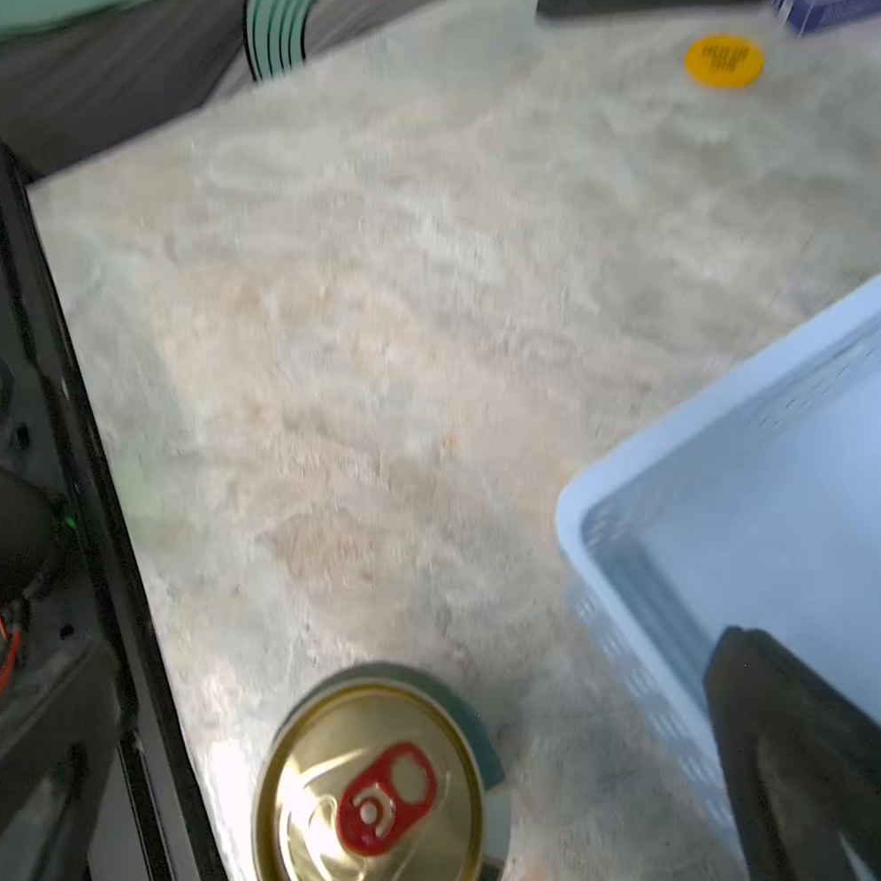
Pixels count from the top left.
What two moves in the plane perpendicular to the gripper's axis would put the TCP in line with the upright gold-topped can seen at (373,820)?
0.9 centimetres to the left, then 8.5 centimetres down
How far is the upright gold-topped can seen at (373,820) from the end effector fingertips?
approx. 9.5 centimetres
